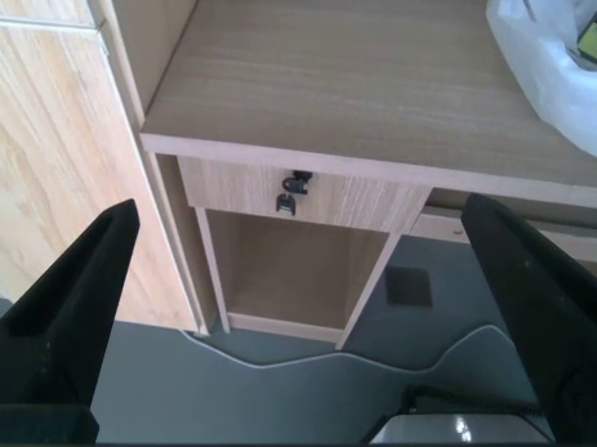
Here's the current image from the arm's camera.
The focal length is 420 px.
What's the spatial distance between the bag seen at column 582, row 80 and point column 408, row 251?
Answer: 848 mm
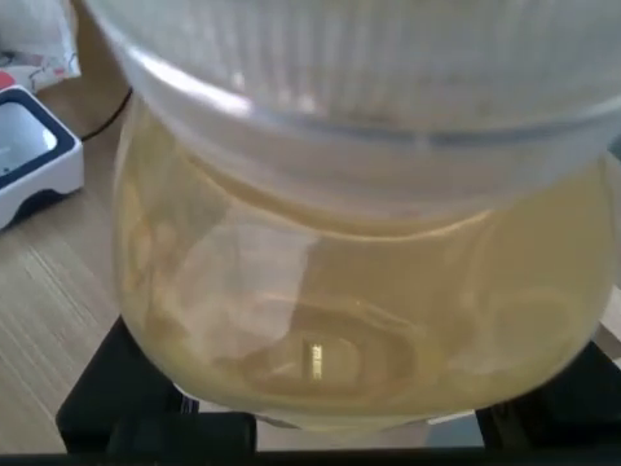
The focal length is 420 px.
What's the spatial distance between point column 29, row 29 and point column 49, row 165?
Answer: 213 mm
